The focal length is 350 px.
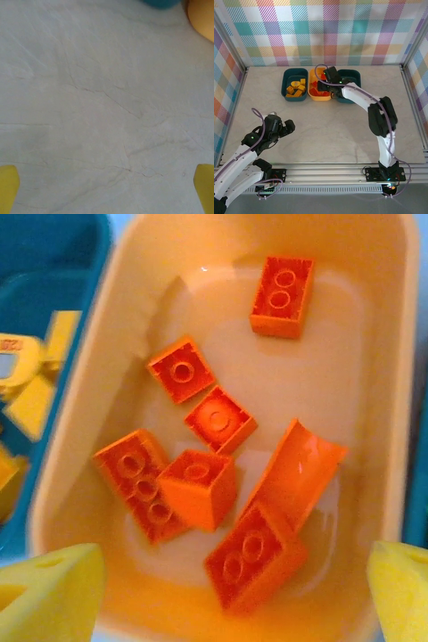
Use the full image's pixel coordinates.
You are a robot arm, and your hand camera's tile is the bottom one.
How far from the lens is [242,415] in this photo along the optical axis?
205 mm

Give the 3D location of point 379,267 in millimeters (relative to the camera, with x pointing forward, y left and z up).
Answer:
(193, -94, 91)

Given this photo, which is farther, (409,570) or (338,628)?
(338,628)

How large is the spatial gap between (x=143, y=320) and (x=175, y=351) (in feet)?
0.115

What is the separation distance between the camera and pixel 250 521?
0.588ft

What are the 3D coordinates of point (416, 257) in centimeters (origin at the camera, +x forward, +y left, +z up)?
(15.9, -9.5, 8.0)

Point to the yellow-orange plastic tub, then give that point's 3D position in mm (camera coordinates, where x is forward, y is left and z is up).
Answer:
(96, 392), at (198, 66, 20)

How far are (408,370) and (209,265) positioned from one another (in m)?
0.166

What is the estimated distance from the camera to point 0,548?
0.558ft

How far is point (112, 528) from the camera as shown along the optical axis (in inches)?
8.52

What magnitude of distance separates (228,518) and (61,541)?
0.090 meters

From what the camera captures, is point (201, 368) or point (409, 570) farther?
point (201, 368)

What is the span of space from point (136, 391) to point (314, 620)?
0.168 meters

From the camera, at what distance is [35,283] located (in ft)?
0.991

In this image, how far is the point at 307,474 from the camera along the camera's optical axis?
179 millimetres

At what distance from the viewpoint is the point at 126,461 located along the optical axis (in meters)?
0.200

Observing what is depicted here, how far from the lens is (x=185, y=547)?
0.688 ft
